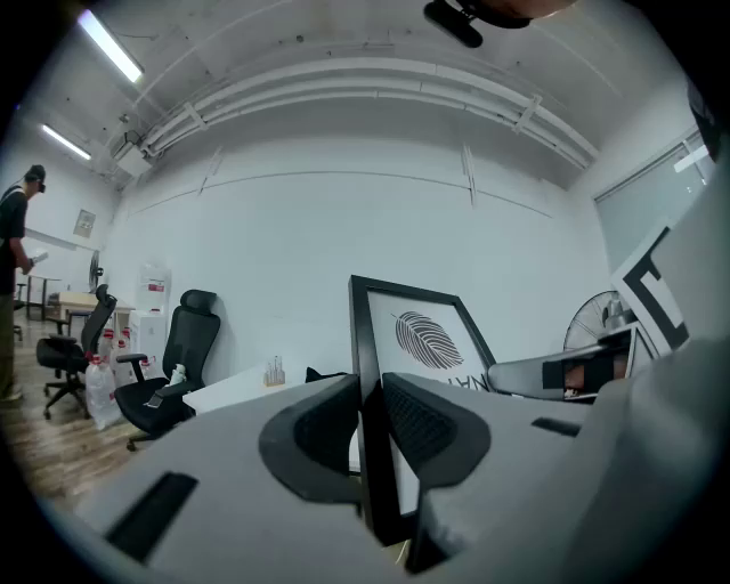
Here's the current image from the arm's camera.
Report the depth value at the surface at (448, 376). Measure in centimeters.
Answer:
Maybe 13.6 cm.
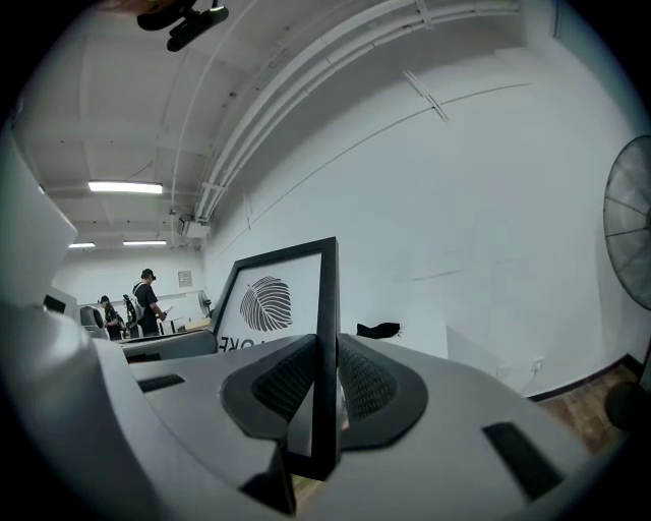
Report the depth value at the surface at (246, 139). Measure in centimeters.
Answer:
Maybe 134.2 cm.
